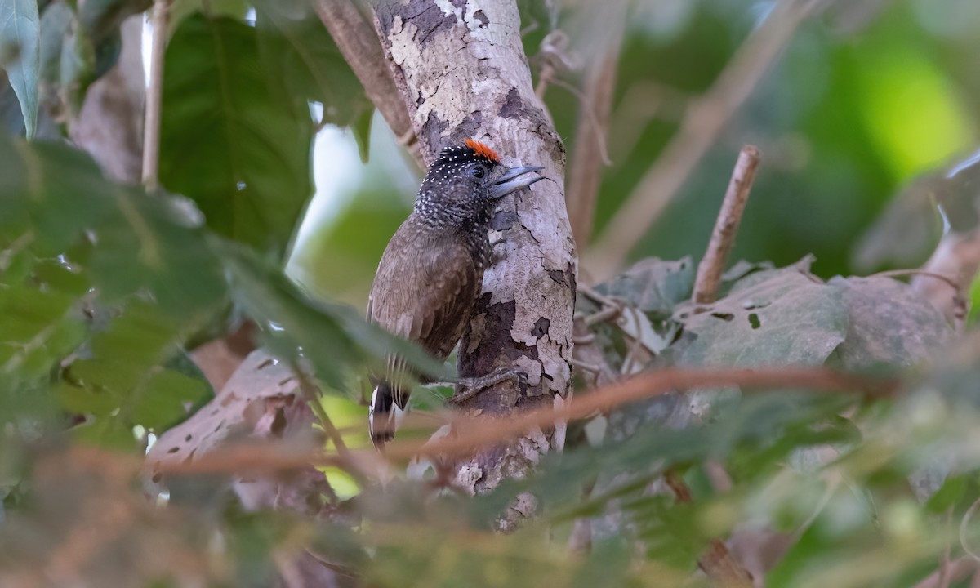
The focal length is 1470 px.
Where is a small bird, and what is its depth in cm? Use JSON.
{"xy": [438, 263], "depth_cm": 40.1}
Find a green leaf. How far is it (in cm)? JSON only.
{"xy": [232, 134], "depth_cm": 47.2}
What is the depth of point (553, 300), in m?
0.336
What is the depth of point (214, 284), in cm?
22.7
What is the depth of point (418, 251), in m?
0.413
